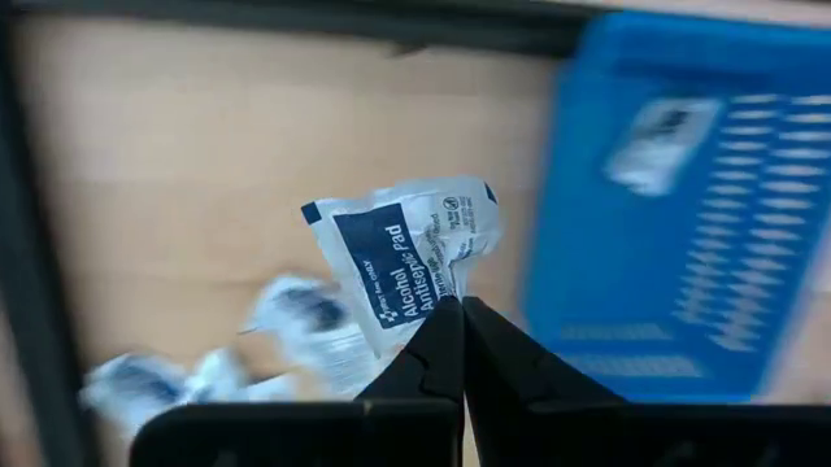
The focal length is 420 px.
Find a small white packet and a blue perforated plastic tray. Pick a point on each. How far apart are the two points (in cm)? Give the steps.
Small white packet: pixel (301, 311), depth ≈ 21.1 cm
Blue perforated plastic tray: pixel (670, 261), depth ≈ 22.4 cm
Offset across the image ≈ 19.5 cm
Depth offset = 22.4 − 21.1 = 1.3 cm
Distance = √(offset across the image² + depth offset²) = √(19.5² + 1.3²) = 19.5 cm
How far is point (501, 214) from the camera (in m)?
0.21
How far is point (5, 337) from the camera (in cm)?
18.4
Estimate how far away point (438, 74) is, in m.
0.18
